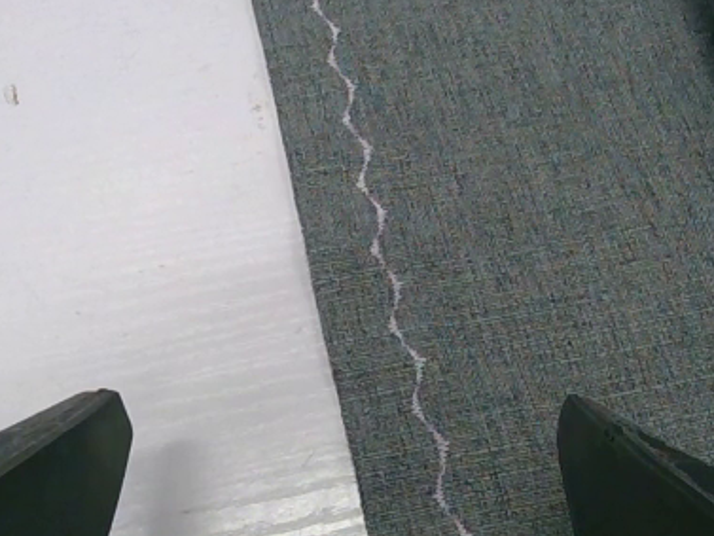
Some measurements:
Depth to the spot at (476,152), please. About 212 millimetres
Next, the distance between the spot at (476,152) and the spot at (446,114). About 15 millimetres
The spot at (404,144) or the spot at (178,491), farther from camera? The spot at (404,144)
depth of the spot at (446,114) About 218 millimetres
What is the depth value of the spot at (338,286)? About 194 millimetres
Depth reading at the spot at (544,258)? About 198 millimetres
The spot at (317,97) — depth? About 220 millimetres
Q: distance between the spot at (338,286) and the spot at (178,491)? About 65 millimetres
